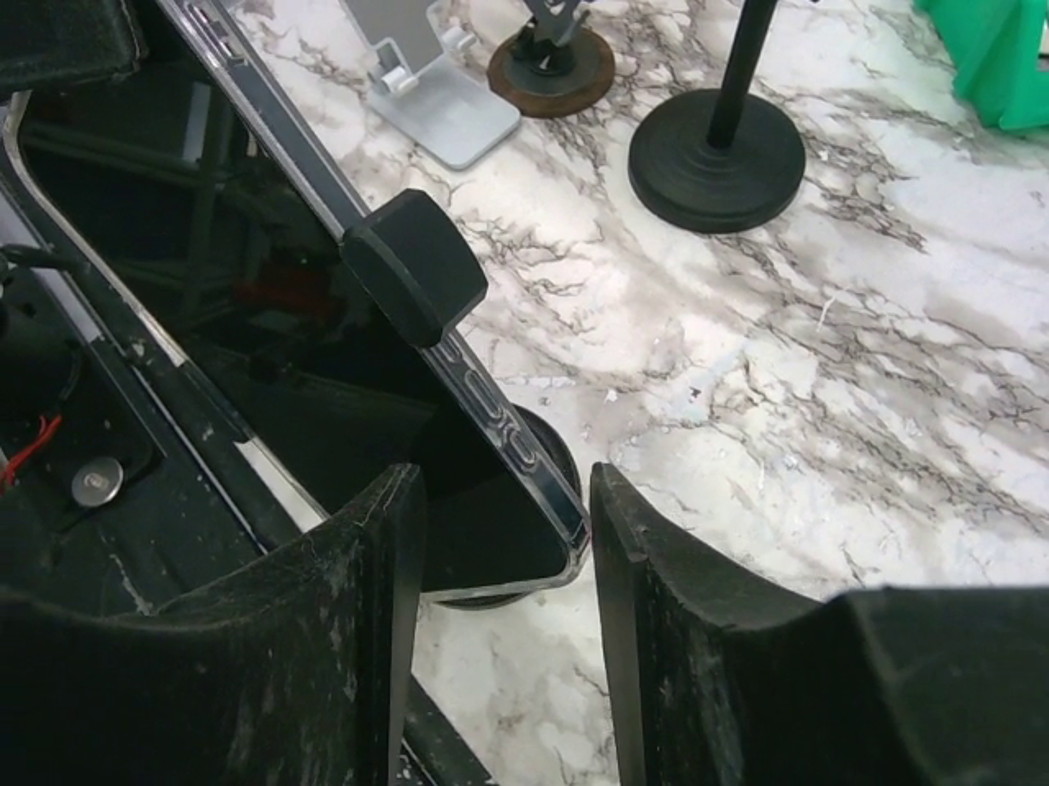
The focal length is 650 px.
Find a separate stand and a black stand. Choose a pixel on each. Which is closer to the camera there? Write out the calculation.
Separate stand: pixel (554, 69), depth: about 45.9 cm
Black stand: pixel (715, 154), depth: about 40.1 cm
Compare the depths: 40.1 < 45.9
Closer: black stand
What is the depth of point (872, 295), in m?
0.37
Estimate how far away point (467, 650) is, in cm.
31.7
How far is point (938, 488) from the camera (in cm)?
32.5
